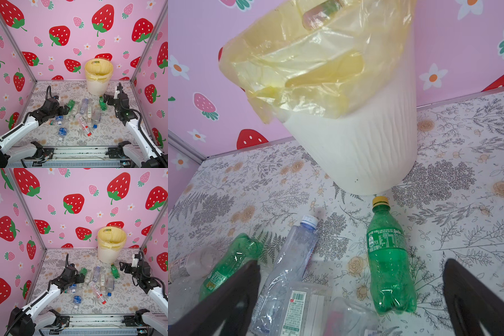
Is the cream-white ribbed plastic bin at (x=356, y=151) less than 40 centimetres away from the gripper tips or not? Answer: Yes
